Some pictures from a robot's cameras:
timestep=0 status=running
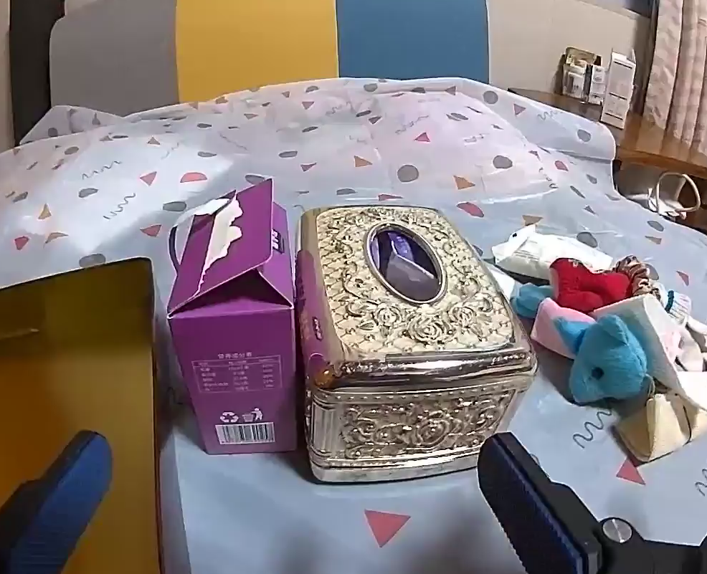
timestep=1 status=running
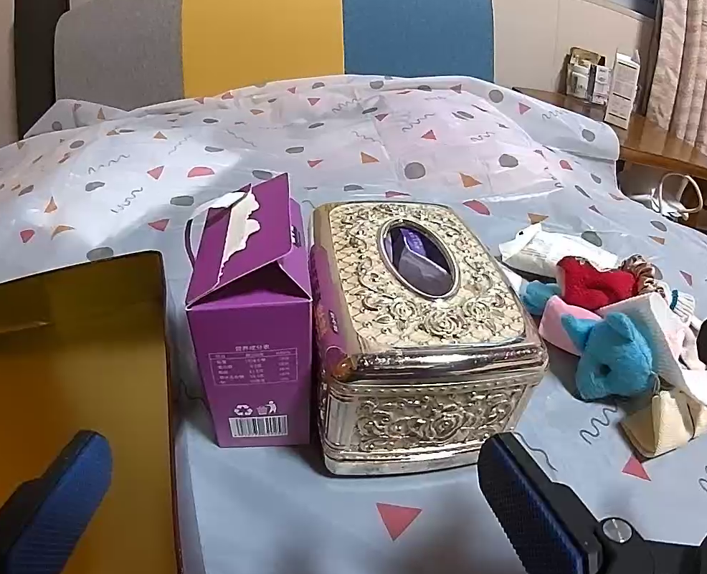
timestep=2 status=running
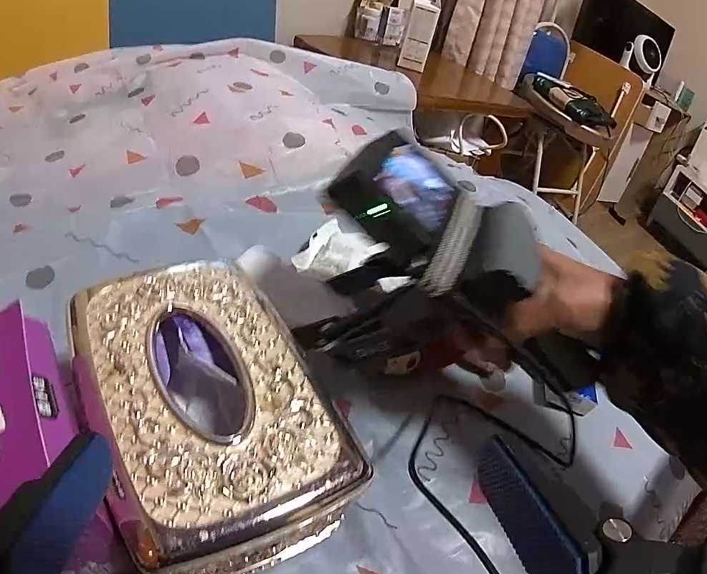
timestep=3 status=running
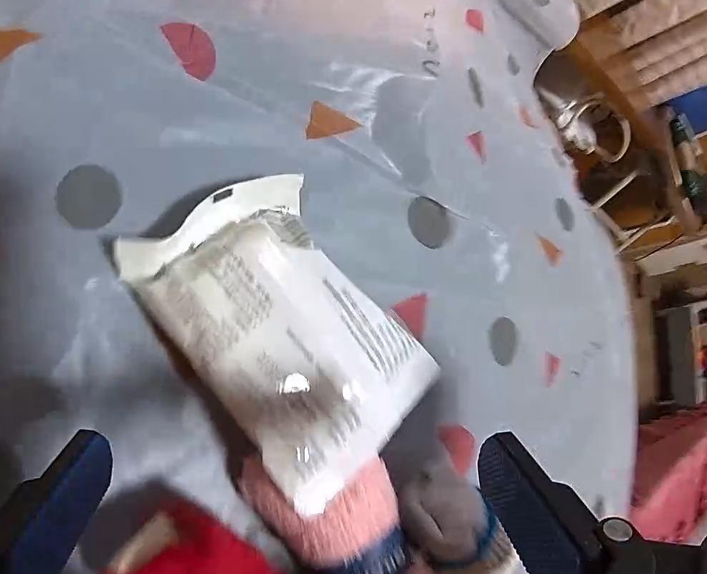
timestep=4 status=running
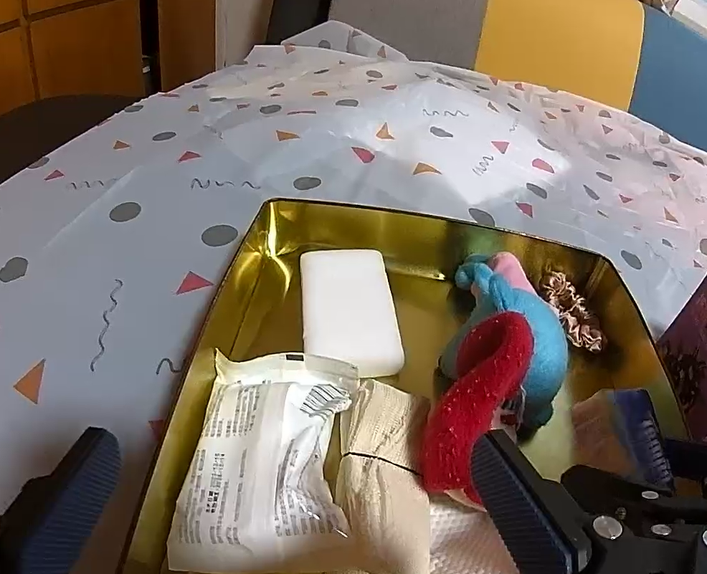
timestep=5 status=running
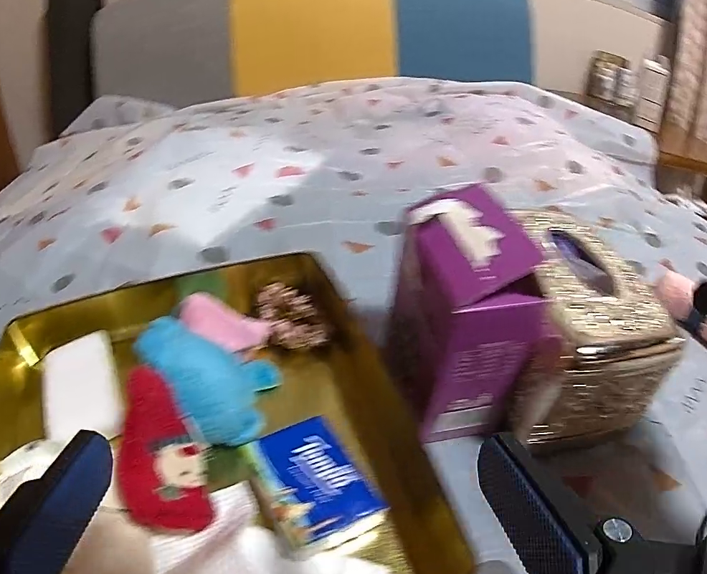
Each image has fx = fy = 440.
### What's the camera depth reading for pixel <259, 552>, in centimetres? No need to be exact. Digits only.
19

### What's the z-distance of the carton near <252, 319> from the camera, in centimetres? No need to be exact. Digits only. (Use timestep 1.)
20

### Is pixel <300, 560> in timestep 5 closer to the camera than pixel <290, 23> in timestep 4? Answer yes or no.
Yes.

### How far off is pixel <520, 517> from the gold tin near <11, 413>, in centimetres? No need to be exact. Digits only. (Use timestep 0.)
35

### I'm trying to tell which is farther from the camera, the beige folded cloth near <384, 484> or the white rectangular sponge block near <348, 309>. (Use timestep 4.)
white rectangular sponge block

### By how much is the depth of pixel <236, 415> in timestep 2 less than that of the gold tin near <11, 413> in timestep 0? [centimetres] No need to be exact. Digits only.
6

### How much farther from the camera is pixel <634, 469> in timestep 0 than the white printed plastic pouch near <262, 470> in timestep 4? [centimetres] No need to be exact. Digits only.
8

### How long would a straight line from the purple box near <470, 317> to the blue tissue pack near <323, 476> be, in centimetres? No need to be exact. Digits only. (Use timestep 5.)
11

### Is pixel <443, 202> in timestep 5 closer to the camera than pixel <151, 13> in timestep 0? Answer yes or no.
Yes.

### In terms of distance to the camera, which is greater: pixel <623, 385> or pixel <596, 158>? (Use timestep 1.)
pixel <596, 158>

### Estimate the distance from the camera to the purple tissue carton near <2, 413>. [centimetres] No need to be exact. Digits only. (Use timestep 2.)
12

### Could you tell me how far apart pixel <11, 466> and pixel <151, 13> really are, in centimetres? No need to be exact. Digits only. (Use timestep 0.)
104

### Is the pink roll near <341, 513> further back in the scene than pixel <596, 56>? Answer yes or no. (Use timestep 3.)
No.

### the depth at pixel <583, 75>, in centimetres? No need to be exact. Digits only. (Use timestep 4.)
83

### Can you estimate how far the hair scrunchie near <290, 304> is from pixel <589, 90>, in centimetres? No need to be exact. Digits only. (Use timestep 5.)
148

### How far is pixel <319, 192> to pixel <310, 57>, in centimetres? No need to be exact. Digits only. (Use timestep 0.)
53

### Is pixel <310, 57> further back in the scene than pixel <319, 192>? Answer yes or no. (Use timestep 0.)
Yes.

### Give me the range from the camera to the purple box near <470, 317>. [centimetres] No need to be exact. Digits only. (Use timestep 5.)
22

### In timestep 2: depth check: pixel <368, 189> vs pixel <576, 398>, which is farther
pixel <576, 398>

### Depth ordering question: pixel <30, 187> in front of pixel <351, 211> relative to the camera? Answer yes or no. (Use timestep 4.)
No.

